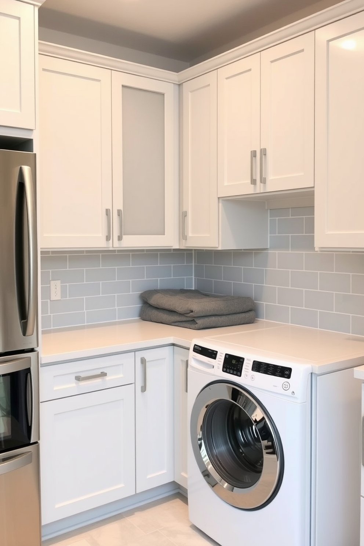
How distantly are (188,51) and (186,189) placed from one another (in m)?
0.92

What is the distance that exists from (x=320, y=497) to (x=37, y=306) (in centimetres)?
135

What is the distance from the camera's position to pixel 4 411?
6.75 feet

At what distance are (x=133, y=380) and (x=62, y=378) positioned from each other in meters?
0.38

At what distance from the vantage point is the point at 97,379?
93.7 inches

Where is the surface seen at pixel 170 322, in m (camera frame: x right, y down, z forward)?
(-0.07, 0.29, 2.90)

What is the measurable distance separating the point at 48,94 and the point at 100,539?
7.04 feet

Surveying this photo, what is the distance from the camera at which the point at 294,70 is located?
2287 millimetres

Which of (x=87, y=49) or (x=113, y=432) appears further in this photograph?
(x=87, y=49)

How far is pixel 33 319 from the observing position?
206cm

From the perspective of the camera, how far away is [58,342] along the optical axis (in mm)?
2479

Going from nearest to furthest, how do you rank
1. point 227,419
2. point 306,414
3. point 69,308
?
1. point 306,414
2. point 227,419
3. point 69,308

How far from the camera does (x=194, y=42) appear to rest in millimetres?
3021

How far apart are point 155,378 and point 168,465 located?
18.8 inches

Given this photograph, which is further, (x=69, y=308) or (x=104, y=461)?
(x=69, y=308)

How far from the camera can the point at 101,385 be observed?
2.39 meters

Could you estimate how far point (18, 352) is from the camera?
210 cm

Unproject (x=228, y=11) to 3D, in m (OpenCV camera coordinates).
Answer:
(0.24, -1.36, 2.62)

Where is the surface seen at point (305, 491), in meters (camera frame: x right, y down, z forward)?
(0.46, 0.81, 1.87)

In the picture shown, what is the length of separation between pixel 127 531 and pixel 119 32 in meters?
2.65

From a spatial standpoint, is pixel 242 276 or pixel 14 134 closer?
pixel 14 134

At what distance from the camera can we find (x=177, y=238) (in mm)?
3045

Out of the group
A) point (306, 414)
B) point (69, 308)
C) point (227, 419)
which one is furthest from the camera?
point (69, 308)
